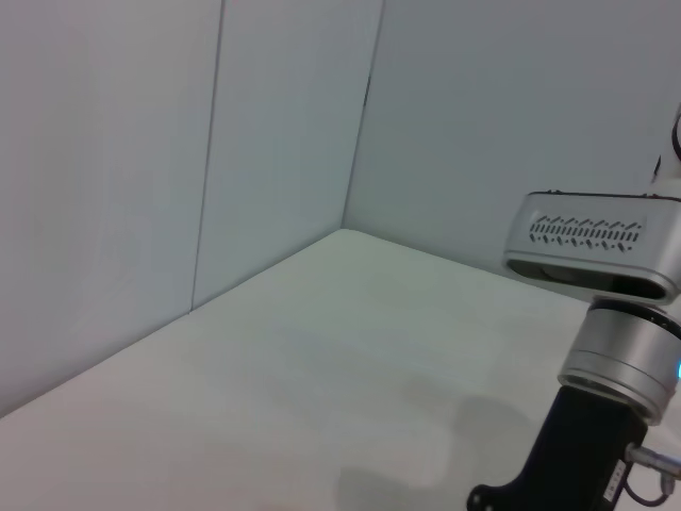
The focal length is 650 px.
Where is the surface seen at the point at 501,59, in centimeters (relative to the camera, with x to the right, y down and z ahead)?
(21.5, -25.6, 83.7)

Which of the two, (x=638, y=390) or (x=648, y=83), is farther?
(x=648, y=83)

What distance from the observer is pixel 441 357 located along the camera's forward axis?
67.0 cm

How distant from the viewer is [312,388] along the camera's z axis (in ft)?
1.894

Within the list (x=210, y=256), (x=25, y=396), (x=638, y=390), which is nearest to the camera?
(x=638, y=390)

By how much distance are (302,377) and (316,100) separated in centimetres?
35.7

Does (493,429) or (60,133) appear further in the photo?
(493,429)

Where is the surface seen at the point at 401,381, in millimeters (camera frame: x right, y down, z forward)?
(64, 117, 613)

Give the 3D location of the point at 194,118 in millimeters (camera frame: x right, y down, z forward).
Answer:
(-123, -123, 573)

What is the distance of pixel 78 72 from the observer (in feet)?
1.453

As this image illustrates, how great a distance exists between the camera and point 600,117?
0.809 m

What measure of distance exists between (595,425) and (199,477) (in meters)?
0.265

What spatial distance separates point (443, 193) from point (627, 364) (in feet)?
1.971

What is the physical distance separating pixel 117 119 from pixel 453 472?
372mm

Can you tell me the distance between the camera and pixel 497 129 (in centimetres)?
86.3

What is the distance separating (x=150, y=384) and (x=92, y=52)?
26.3 cm

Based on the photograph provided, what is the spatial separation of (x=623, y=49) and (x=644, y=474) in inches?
19.47

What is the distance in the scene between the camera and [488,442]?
1.804 feet

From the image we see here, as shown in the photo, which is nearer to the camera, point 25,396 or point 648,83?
point 25,396

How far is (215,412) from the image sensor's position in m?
0.521

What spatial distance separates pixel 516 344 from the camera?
72.9cm

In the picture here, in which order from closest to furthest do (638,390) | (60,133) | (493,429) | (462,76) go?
1. (638,390)
2. (60,133)
3. (493,429)
4. (462,76)

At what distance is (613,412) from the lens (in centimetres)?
33.2
